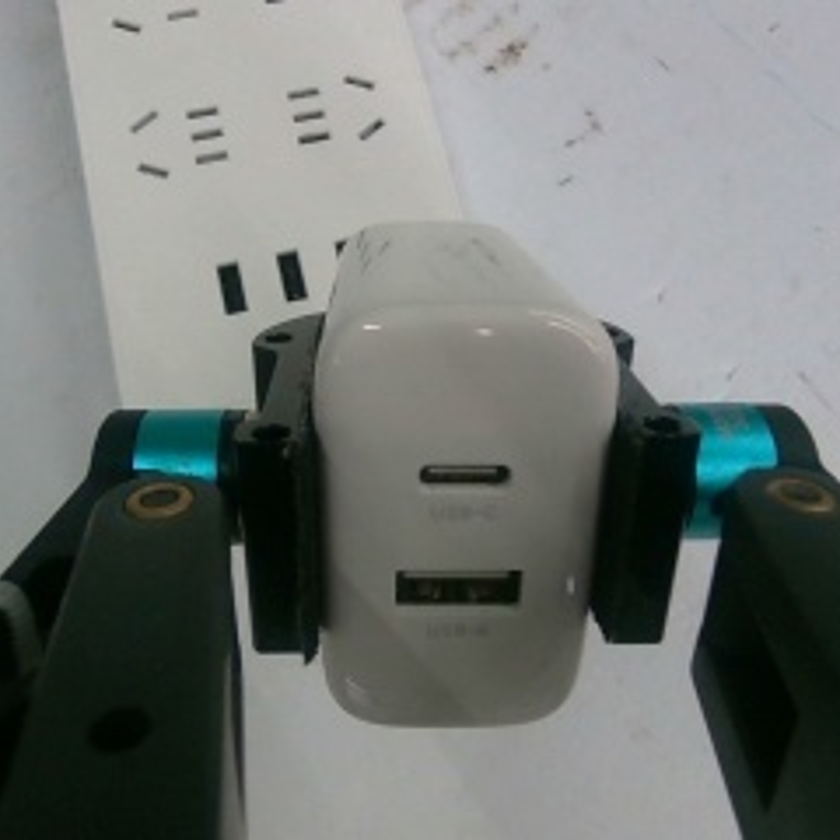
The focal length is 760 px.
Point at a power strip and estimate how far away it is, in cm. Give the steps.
Pixel: (257, 127)
Edges: (94, 212), (443, 157)
Size in pixels = sqrt((443 - 94)^2 + (212 - 157)^2) = 353 px
Physical size ≈ 8.5 cm
Depth = focal length * physical size / size in pixels = 760 * 8.5 / 353 = 18.3 cm
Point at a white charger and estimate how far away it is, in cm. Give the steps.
Pixel: (463, 386)
Edges: (323, 476), (603, 476)
Size in pixels = 603 - 323 = 280 px
Physical size ≈ 3.1 cm
Depth = focal length * physical size / size in pixels = 760 * 3.1 / 280 = 8.4 cm
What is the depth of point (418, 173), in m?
0.184
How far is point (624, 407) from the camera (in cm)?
8.8
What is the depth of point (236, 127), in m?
0.186
